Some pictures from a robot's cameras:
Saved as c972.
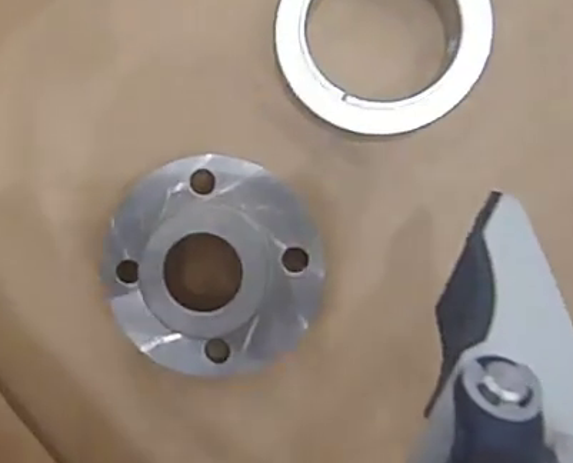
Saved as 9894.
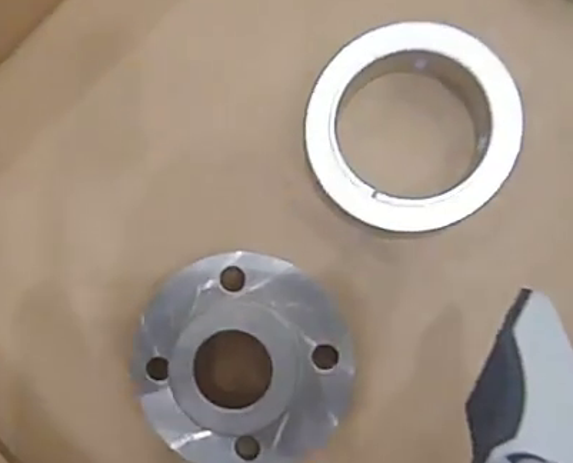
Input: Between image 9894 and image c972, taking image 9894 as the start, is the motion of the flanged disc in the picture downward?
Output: No
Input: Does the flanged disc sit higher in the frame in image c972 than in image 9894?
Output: Yes
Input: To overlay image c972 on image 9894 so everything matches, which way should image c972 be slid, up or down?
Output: Down
